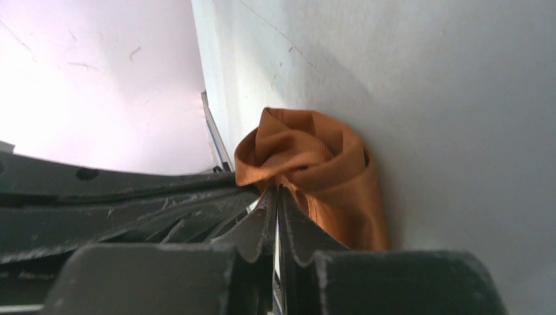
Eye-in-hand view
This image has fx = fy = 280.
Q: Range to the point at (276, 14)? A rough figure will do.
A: 16 cm.
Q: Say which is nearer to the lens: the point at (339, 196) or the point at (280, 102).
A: The point at (339, 196).
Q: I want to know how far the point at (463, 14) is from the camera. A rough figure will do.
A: 6 cm.
